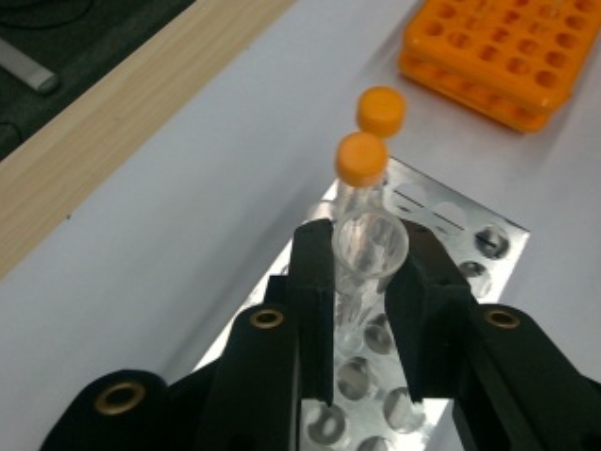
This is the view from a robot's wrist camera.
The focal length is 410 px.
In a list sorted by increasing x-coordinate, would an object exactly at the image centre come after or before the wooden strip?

after

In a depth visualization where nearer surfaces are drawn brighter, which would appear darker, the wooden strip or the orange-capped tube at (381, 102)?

the wooden strip

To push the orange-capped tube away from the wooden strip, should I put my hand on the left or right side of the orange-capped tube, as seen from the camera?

left

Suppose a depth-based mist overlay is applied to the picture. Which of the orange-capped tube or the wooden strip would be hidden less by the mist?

the orange-capped tube

